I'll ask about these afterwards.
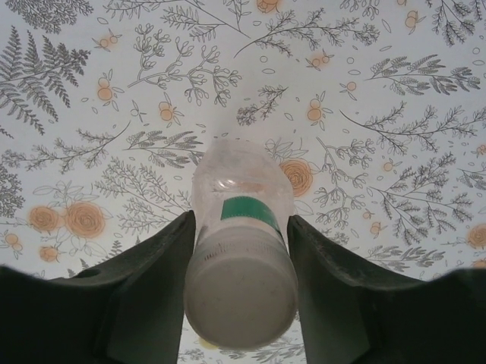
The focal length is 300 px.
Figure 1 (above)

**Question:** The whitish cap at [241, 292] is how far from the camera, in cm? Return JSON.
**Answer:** {"value_cm": 10.4}

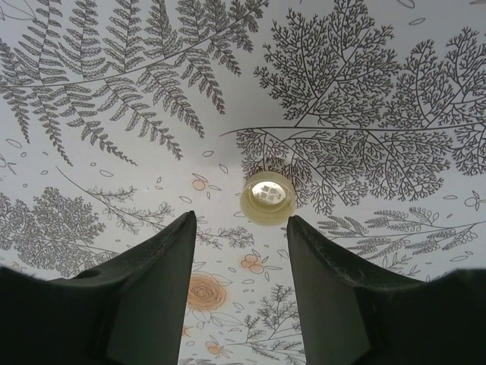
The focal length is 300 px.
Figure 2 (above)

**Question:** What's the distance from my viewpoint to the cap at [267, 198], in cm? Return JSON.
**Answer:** {"value_cm": 16.7}

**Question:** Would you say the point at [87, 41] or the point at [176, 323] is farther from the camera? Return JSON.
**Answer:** {"value": "point at [87, 41]"}

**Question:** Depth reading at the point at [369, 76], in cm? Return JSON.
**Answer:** {"value_cm": 13.5}

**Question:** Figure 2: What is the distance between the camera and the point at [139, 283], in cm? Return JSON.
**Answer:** {"value_cm": 6.8}

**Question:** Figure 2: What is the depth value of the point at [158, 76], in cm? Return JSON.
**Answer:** {"value_cm": 14.9}

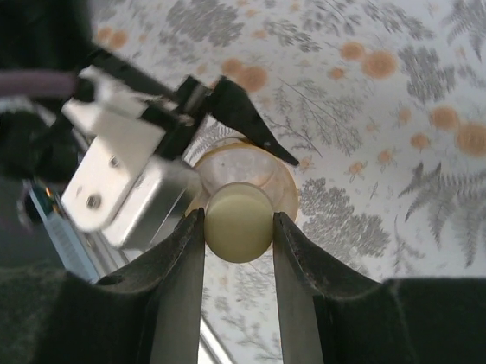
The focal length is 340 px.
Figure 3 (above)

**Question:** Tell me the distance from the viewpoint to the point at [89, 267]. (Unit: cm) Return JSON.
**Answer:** {"value_cm": 49.1}

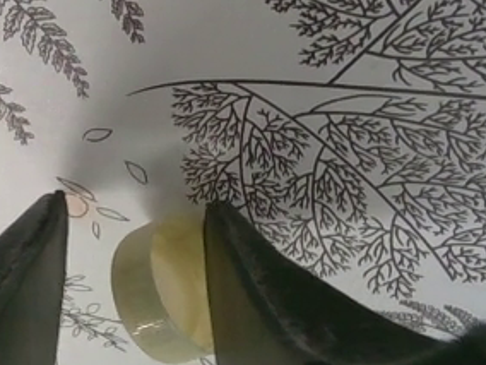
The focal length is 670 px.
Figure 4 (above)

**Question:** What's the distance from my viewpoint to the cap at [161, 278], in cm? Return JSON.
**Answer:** {"value_cm": 14.0}

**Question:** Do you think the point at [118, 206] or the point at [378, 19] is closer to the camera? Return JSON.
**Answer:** {"value": "point at [378, 19]"}

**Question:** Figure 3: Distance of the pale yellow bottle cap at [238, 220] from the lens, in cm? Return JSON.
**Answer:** {"value_cm": 12.8}

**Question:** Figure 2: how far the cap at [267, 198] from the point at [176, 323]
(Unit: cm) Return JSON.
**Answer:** {"value_cm": 8.2}

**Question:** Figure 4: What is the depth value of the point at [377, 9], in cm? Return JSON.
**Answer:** {"value_cm": 12.1}

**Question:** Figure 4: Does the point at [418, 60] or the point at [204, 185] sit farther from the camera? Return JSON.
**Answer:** {"value": "point at [204, 185]"}

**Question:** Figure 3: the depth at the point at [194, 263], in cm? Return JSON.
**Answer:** {"value_cm": 8.7}

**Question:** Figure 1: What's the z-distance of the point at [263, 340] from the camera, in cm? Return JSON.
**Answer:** {"value_cm": 10.8}

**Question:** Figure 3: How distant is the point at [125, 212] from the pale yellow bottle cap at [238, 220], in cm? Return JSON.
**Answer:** {"value_cm": 4.5}

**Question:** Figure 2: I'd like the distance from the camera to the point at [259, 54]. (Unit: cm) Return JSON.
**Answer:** {"value_cm": 13.7}

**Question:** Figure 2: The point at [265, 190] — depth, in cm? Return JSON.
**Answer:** {"value_cm": 16.4}

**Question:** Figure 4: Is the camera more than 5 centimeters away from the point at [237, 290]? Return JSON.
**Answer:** {"value": true}

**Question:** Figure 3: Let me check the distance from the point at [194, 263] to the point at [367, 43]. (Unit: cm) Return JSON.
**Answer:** {"value_cm": 45.2}

